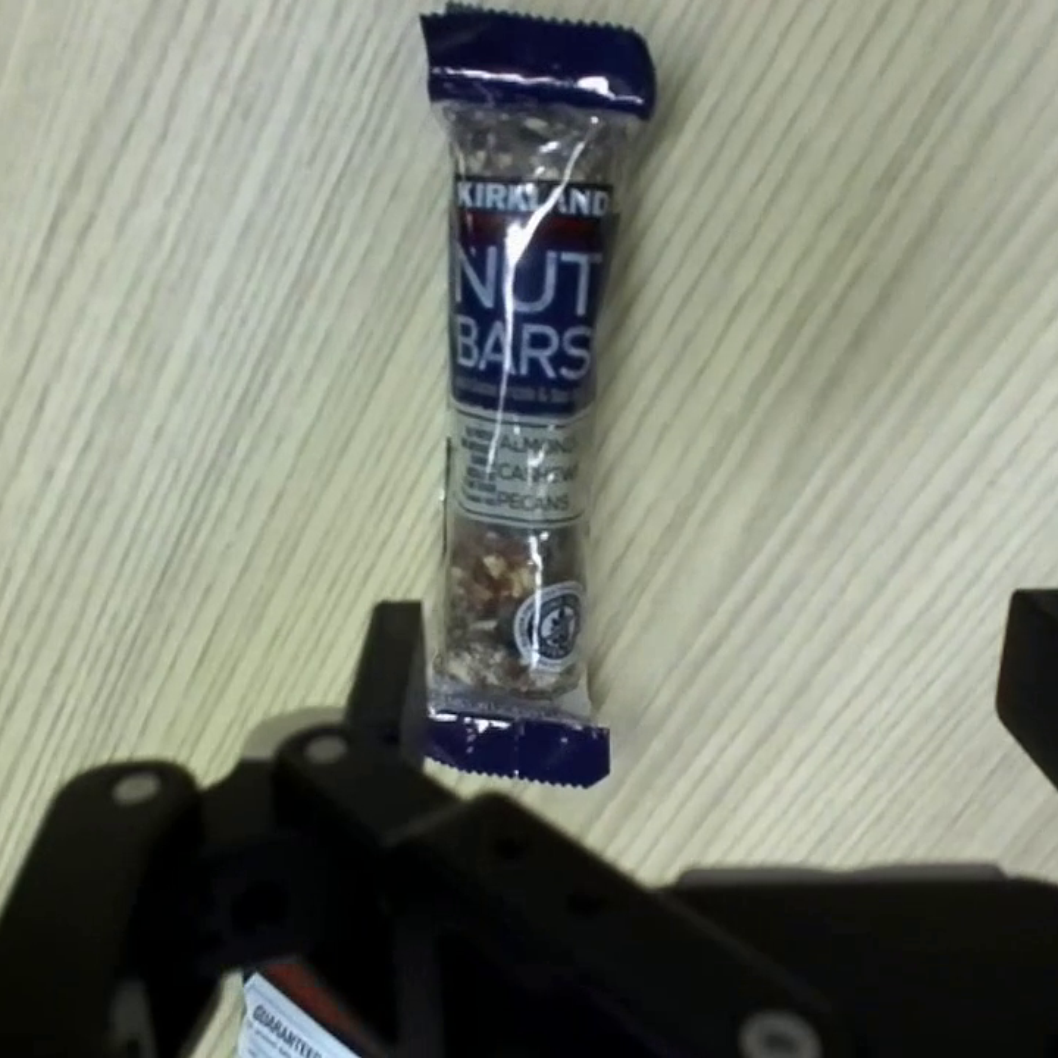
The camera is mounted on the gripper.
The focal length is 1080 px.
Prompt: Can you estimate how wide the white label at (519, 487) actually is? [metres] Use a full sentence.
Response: The physical width of the white label at (519, 487) comes out to 0.027 m.

